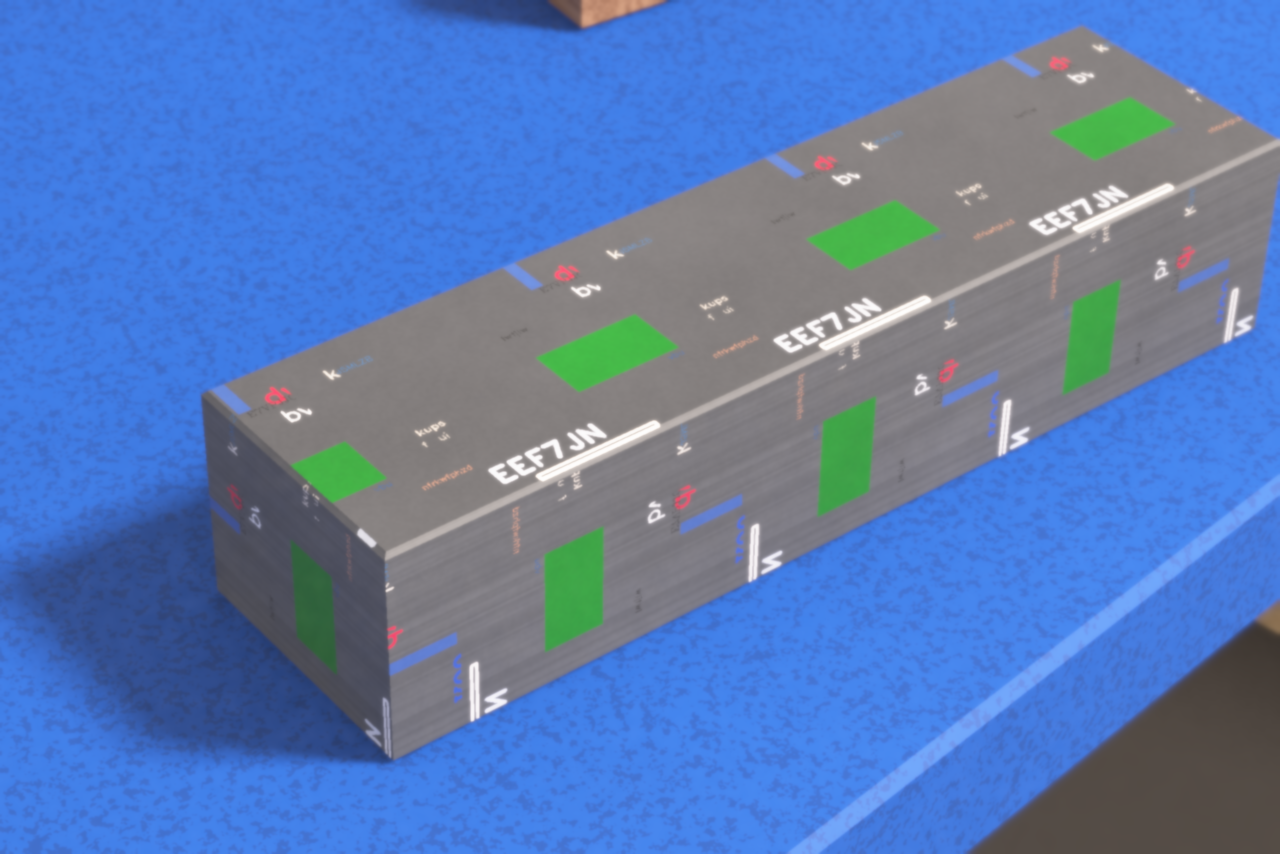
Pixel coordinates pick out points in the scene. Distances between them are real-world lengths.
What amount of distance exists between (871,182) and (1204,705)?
3.705ft

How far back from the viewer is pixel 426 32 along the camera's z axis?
630mm

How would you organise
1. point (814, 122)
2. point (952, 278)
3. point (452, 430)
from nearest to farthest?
point (452, 430)
point (952, 278)
point (814, 122)

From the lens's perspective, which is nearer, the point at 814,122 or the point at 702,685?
the point at 702,685

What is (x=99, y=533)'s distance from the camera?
1.656 ft

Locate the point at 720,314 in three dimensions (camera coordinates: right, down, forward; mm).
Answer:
(12, -17, 487)

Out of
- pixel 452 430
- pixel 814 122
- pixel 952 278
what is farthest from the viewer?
pixel 814 122

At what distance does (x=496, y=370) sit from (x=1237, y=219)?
0.137 m

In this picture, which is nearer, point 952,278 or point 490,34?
point 952,278

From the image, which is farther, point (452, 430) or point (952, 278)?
point (952, 278)

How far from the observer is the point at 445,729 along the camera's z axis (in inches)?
18.38

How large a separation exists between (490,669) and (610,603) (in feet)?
0.073

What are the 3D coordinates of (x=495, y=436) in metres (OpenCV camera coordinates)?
(-0.021, 0.001, 0.462)

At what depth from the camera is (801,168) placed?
52.0 centimetres

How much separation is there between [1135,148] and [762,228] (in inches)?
2.65

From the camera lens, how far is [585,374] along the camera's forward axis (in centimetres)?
47.4

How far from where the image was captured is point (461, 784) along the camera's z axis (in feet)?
1.510

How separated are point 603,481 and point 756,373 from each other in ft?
0.101

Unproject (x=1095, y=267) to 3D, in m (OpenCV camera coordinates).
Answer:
(0.073, -0.026, 0.513)

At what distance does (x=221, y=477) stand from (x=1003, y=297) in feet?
0.412

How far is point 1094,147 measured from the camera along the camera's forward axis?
1.727 ft

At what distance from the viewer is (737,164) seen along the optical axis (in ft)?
1.947

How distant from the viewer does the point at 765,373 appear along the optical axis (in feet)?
1.558
